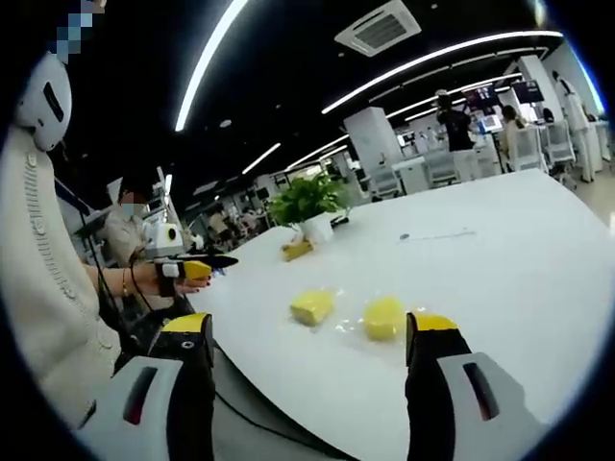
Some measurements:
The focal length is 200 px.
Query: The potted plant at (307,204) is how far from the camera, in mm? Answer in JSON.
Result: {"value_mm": 876}
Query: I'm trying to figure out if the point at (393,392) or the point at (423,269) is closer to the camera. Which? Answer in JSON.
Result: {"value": "point at (393,392)"}
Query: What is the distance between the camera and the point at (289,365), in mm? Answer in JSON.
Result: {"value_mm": 311}
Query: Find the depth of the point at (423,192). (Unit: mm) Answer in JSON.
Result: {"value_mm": 1030}
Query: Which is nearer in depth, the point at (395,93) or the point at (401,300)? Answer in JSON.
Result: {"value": "point at (401,300)"}
